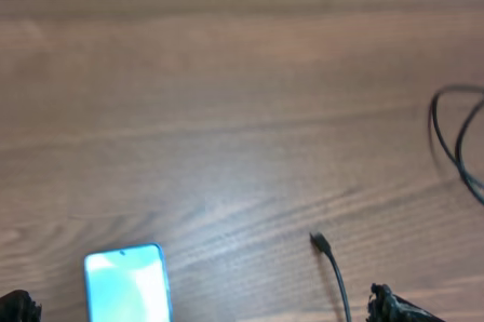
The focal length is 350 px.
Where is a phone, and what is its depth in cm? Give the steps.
Position in the image: (126, 284)
Edge pixels: (89, 320), (171, 310)
Span in the image = √((171 - 89)² + (320 - 310)²) = 83 px
True span ≈ 7.7 cm
Depth = focal length · true span / span in the image = 350 · 7.7 / 83 = 32.5 cm
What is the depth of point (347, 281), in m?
0.375
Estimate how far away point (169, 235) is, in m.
0.365
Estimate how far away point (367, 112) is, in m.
0.442
